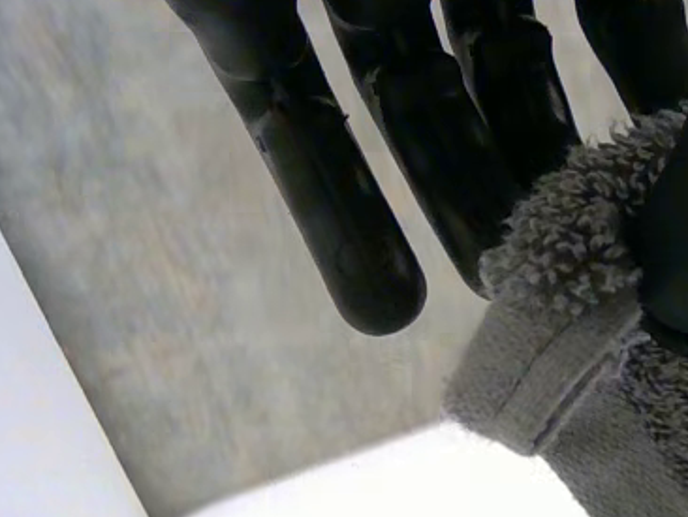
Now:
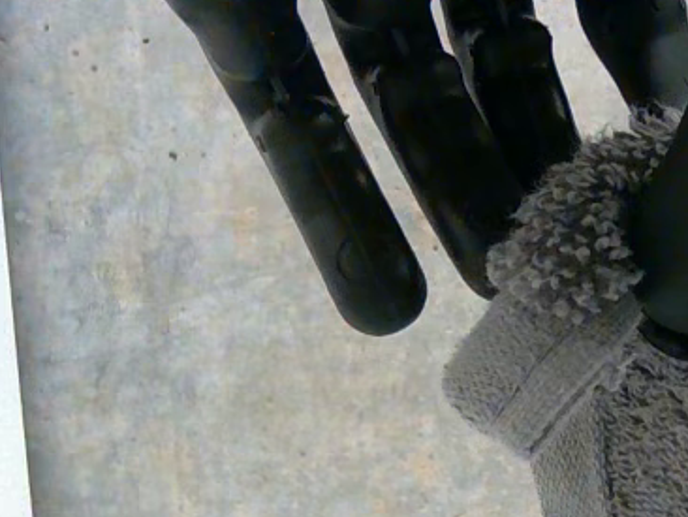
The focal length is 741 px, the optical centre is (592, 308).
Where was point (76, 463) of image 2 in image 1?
[66, 262]
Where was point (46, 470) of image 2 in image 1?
[40, 273]
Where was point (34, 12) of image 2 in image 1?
out of view
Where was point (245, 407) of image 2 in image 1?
[212, 179]
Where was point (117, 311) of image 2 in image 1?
[51, 104]
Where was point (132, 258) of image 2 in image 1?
[47, 46]
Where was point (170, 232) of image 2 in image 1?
[76, 10]
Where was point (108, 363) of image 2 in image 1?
[62, 160]
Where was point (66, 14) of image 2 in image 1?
out of view
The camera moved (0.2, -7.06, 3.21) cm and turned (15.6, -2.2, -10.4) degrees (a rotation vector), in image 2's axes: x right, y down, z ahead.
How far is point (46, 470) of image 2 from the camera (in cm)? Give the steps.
In image 1: (40, 273)
Lens distortion: too large to triangulate
Depth: about 57.0 cm
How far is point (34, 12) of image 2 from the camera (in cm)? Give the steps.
In image 1: out of view, so can't triangulate
Depth: about 57.4 cm
